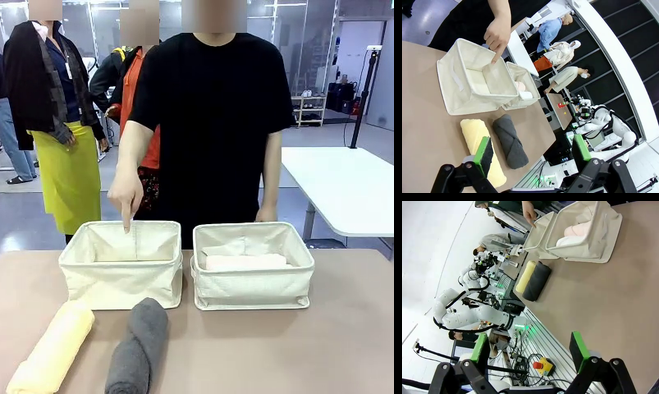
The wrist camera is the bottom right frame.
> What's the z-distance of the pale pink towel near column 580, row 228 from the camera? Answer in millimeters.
519 millimeters
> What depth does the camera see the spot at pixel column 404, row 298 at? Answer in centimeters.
338.2 centimeters
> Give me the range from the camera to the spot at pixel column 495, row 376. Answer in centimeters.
116.8 centimeters
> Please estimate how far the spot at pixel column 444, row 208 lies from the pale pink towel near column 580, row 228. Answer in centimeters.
451.3 centimeters
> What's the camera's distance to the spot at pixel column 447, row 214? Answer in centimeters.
326.3 centimeters
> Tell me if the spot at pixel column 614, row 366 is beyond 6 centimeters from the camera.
yes
